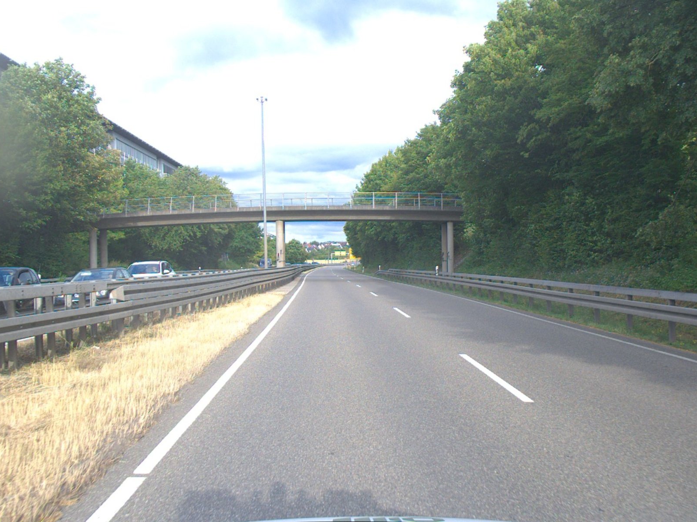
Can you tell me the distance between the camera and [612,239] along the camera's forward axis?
2769 centimetres

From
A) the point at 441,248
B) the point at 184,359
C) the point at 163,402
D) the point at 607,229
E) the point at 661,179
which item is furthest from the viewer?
the point at 441,248

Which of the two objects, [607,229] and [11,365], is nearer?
[11,365]

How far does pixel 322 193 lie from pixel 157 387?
4879 cm

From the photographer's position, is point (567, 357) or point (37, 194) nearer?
point (567, 357)

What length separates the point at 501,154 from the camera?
1365 inches

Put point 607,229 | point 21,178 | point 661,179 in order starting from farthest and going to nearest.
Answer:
point 21,178 > point 607,229 > point 661,179

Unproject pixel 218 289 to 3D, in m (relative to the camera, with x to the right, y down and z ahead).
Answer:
(-4.29, 0.91, 23.16)

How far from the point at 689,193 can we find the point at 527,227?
15.0 meters

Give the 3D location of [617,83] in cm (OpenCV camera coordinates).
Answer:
(595, -376, 1554)

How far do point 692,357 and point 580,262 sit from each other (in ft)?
65.7

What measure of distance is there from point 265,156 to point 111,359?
33.6 metres

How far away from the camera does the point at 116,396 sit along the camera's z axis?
742 centimetres

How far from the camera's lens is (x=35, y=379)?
8949 millimetres

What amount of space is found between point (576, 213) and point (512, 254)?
37.0ft

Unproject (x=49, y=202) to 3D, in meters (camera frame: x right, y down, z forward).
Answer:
(-17.76, -3.28, 41.75)

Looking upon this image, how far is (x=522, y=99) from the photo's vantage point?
102 feet

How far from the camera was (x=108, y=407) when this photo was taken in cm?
701

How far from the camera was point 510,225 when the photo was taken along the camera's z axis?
44.2 meters

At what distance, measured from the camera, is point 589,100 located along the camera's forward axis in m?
18.0

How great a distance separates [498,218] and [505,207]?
1645 mm

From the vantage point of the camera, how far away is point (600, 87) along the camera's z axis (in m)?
16.0

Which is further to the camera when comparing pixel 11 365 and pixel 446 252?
pixel 446 252
